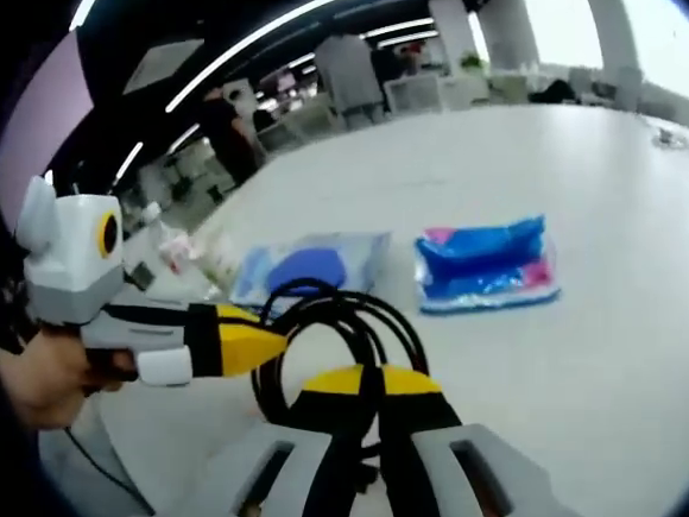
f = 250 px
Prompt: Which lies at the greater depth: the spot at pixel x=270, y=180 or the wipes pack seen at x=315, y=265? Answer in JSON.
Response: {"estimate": "spot at pixel x=270, y=180"}

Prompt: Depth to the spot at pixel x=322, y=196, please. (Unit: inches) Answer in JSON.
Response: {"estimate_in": 19.4}

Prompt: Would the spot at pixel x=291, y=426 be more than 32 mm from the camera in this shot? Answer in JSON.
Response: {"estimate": true}

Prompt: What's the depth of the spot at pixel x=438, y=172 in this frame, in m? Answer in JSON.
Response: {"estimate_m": 0.398}

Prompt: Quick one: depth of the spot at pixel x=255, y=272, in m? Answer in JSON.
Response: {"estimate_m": 0.336}

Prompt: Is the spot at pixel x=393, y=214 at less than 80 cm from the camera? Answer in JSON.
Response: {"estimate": true}

